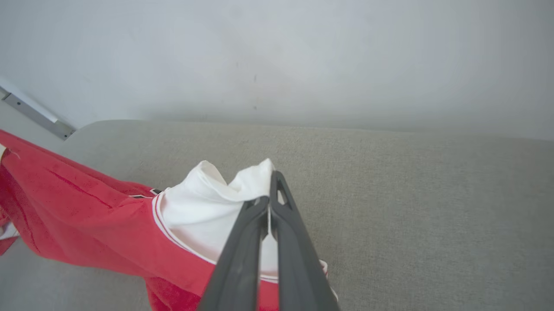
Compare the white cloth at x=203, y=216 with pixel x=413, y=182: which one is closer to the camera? the white cloth at x=203, y=216
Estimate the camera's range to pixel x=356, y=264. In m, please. 0.217 m
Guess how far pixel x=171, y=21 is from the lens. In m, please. 0.411 m
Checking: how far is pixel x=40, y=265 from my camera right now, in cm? 30.2 cm
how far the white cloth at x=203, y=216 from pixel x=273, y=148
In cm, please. 21.8 cm
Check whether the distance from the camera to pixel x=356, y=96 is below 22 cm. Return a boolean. false
